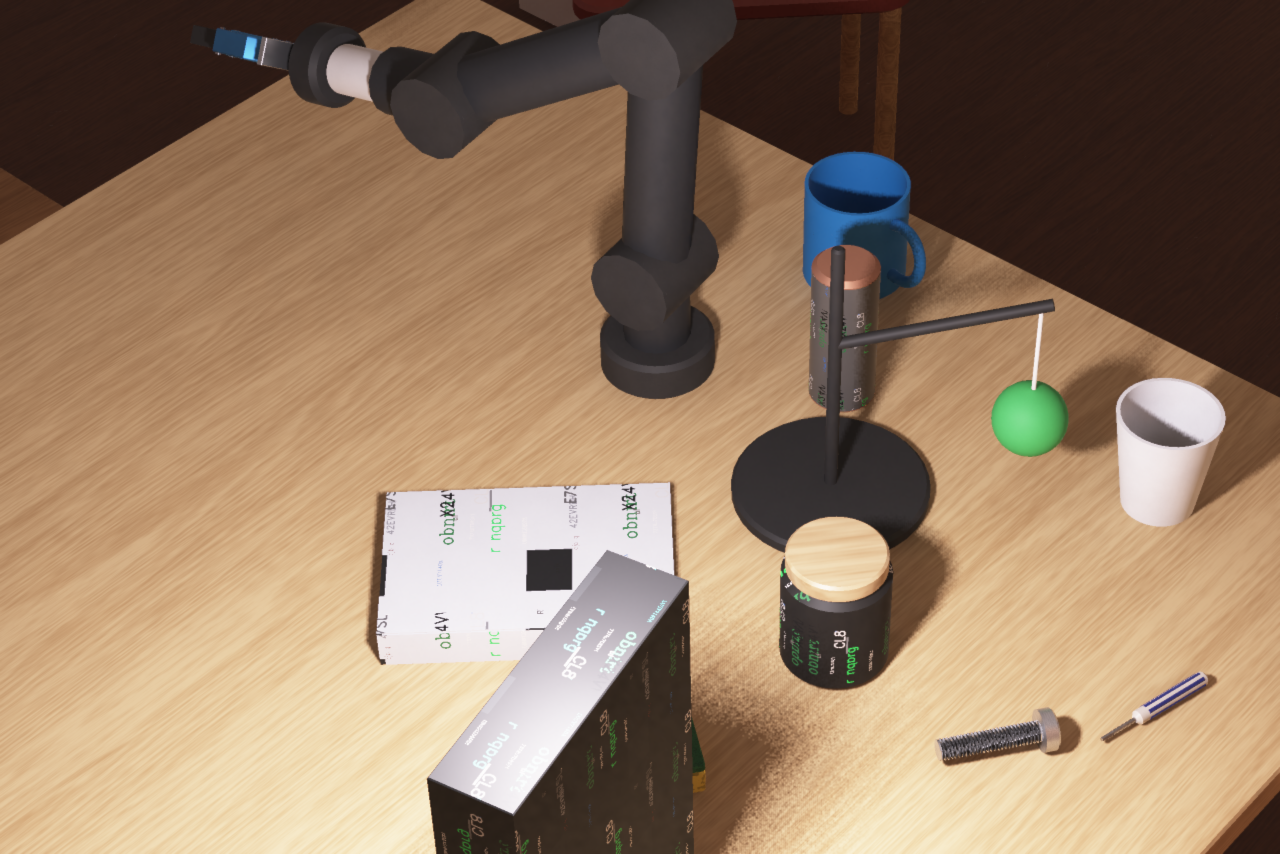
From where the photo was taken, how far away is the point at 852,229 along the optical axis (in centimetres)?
208.1

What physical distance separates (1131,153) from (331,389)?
1.997 meters

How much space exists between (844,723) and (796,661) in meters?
0.055

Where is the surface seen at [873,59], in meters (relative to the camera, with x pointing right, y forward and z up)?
(0.362, 3.969, 0.570)

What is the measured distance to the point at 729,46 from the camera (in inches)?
157.71

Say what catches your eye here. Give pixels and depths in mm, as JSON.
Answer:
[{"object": "ball", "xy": [1029, 418], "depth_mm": 1867}, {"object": "book", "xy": [503, 563], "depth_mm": 1873}]

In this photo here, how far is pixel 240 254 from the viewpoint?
220.3cm

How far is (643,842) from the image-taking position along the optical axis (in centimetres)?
155.3

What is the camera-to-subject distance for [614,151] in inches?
90.51

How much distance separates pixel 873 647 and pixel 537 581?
25.1cm

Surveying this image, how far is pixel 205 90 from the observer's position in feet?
12.973

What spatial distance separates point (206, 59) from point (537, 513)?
228.3 centimetres

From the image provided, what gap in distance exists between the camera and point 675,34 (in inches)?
71.28

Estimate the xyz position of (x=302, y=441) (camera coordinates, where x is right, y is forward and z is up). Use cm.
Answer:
(-26.7, 202.4, -1.1)

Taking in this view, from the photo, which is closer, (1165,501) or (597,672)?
(597,672)

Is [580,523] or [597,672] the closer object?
[597,672]

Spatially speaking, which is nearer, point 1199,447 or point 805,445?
point 1199,447

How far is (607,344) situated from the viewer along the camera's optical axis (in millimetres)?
2048
